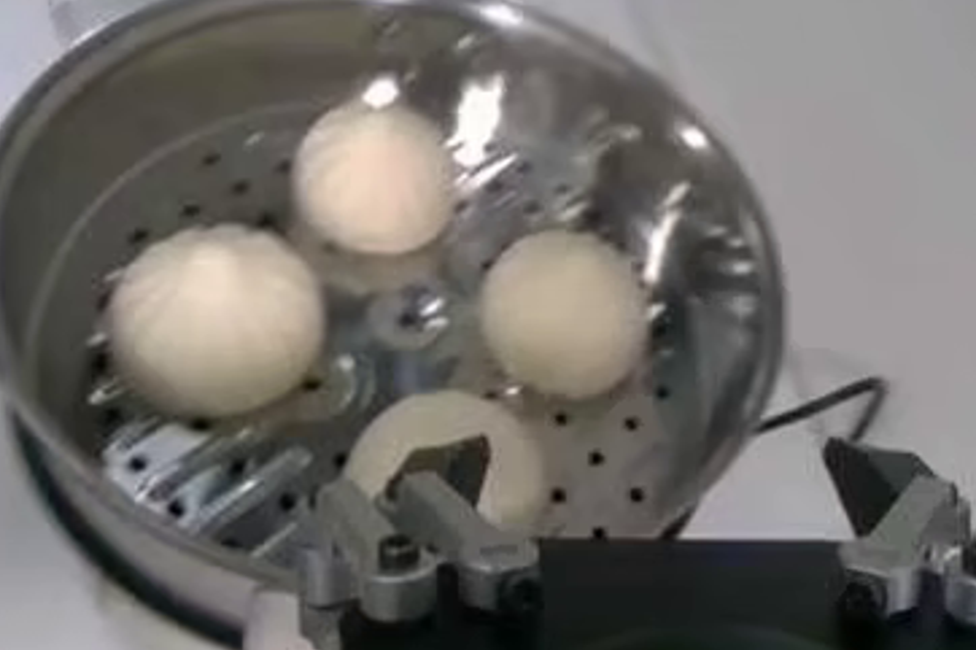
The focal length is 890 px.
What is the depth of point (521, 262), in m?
0.383
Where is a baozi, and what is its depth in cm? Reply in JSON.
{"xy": [217, 316], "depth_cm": 32.2}
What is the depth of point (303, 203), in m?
0.406
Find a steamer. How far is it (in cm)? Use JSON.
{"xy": [17, 179], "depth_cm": 31.0}
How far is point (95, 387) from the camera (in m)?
0.334
